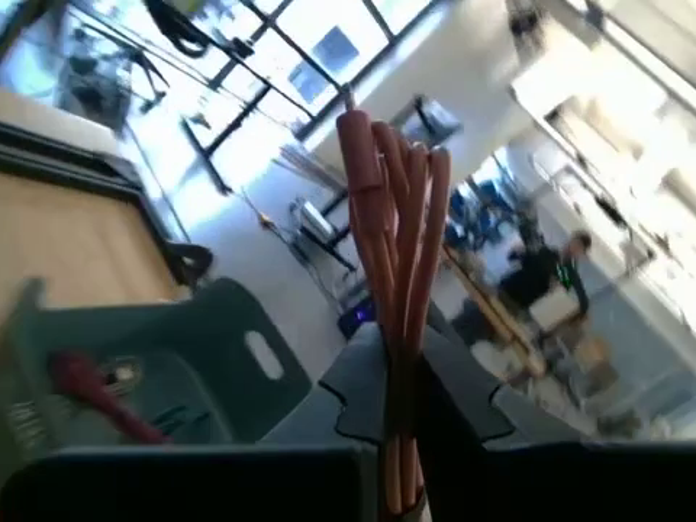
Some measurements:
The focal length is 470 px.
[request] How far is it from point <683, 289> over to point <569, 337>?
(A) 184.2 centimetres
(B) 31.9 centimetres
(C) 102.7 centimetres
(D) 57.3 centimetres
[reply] (C) 102.7 centimetres
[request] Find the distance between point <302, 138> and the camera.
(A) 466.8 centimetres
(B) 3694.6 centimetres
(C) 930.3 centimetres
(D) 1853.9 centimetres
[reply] (A) 466.8 centimetres
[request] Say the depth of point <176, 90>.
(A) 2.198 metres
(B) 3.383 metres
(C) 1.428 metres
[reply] (B) 3.383 metres
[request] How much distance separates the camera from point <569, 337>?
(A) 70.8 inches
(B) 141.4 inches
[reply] (B) 141.4 inches
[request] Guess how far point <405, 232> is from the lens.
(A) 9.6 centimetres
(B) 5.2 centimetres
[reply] (A) 9.6 centimetres
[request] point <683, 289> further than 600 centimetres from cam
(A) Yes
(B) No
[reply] (B) No
